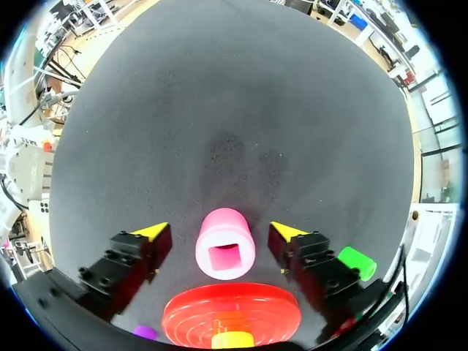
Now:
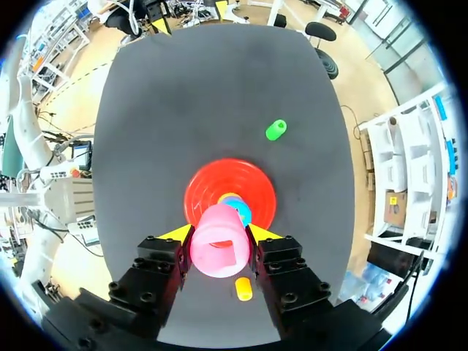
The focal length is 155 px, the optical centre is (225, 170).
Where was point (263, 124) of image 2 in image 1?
[346, 240]
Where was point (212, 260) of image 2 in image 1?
moved
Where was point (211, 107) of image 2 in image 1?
[289, 170]
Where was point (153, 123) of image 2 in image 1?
[146, 144]
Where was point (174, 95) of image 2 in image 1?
[217, 97]
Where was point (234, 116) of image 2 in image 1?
[318, 212]
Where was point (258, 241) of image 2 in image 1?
on the gripper
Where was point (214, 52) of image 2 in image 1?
[319, 54]
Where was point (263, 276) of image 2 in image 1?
on the gripper
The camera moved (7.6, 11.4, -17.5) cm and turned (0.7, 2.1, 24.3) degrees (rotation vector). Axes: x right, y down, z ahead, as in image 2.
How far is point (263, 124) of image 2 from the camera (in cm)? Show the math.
In image 1: (346, 240)
Lens distortion: too large to triangulate
Estimated depth ≈ 30.4 cm
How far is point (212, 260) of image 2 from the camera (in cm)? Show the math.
In image 1: it moved, so can't triangulate
Estimated depth ≈ 8.8 cm
